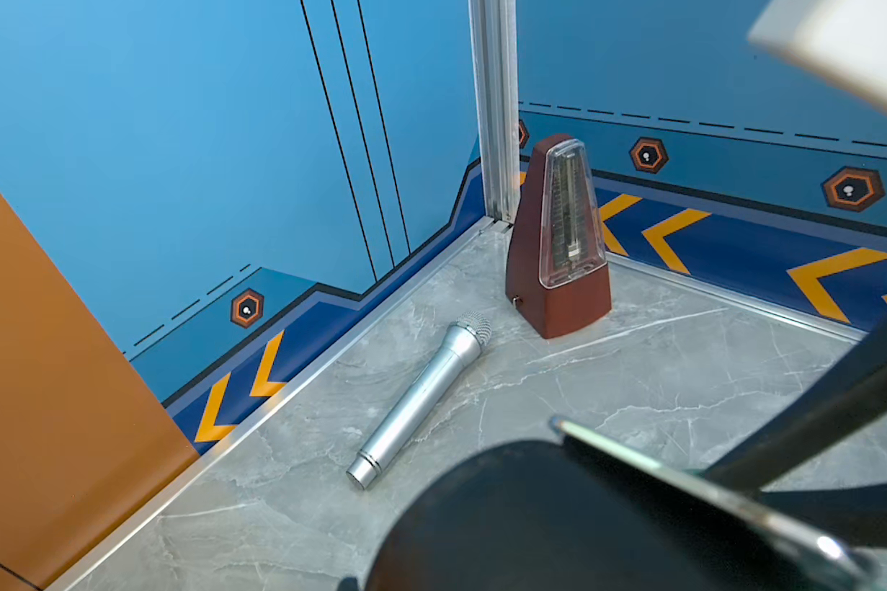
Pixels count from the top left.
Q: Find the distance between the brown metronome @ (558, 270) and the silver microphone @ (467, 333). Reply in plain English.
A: Close to 12.0 centimetres.
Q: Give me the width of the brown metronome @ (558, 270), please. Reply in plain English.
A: Probably around 9.8 centimetres.
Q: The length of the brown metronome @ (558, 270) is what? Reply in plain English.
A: 20.5 centimetres end to end.
